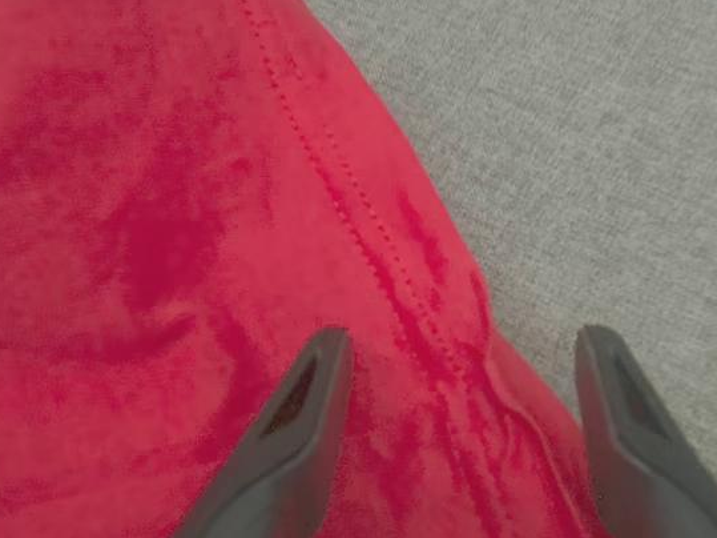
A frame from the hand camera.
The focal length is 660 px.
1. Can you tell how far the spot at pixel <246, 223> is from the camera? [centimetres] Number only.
12.8
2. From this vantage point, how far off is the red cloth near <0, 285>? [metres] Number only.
0.128
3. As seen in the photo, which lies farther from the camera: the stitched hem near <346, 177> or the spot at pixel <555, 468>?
stitched hem near <346, 177>
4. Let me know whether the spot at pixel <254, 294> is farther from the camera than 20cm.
no
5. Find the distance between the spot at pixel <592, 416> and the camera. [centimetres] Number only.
8.6
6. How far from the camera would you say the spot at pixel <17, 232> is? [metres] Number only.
0.128
